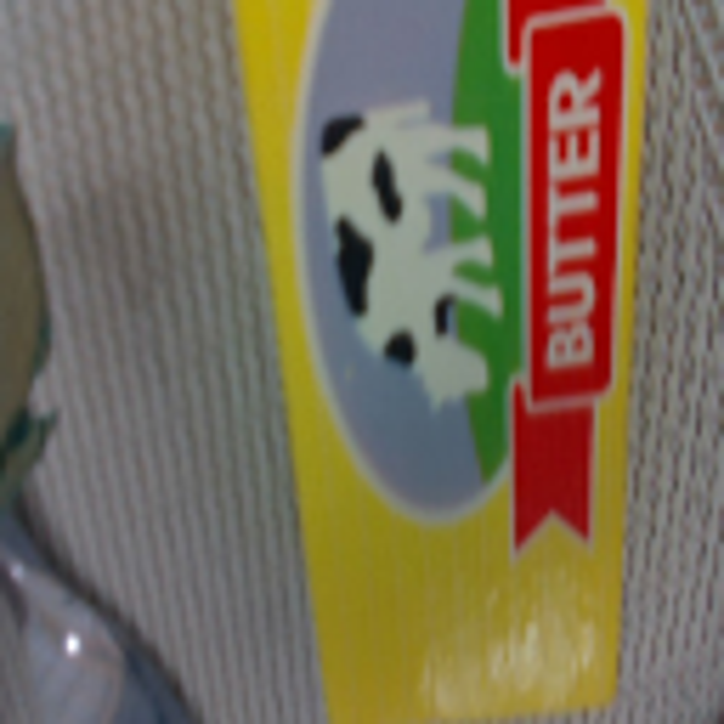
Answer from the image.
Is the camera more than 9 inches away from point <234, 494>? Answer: no
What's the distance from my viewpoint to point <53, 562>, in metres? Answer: about 0.102 metres
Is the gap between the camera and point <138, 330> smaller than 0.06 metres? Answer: no
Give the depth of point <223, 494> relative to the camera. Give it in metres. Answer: about 0.098 metres
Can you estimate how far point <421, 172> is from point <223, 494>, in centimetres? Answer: about 5.2 centimetres
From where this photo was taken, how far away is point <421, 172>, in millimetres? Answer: about 60 millimetres
